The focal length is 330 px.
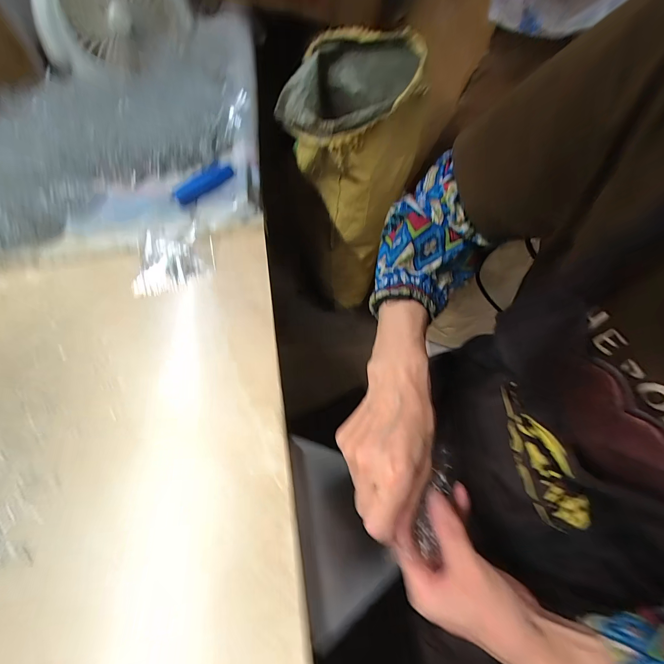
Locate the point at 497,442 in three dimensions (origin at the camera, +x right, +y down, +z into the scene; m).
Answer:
(0.184, 0.124, 0.366)

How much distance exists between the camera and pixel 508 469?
13.85 inches

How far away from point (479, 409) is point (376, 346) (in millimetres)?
171

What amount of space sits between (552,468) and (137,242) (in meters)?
0.55

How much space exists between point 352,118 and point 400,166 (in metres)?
0.22

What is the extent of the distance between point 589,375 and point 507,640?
194mm

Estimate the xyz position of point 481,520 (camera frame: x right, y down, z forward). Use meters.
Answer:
(0.158, 0.200, 0.348)

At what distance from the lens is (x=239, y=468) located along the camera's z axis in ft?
0.92

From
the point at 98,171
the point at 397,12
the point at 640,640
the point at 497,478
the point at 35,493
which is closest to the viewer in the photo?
the point at 640,640

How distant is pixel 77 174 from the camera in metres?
0.49

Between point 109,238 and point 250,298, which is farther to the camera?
point 109,238

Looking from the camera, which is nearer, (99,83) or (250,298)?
(250,298)

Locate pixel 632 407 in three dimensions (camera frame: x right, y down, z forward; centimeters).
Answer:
(20.4, 5.1, 22.3)

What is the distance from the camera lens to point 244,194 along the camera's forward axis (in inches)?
18.07

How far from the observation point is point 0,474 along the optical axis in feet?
0.93

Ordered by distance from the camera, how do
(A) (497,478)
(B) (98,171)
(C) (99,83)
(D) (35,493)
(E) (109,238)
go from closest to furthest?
(D) (35,493) → (A) (497,478) → (E) (109,238) → (B) (98,171) → (C) (99,83)

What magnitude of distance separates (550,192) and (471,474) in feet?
0.95

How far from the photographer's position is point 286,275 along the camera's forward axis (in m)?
1.04

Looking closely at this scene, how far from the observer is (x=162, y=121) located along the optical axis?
0.54 metres

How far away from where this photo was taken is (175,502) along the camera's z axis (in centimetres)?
27.0

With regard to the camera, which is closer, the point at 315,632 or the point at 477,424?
the point at 315,632

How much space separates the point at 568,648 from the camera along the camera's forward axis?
0.22 meters

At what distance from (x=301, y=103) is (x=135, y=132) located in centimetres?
42.7
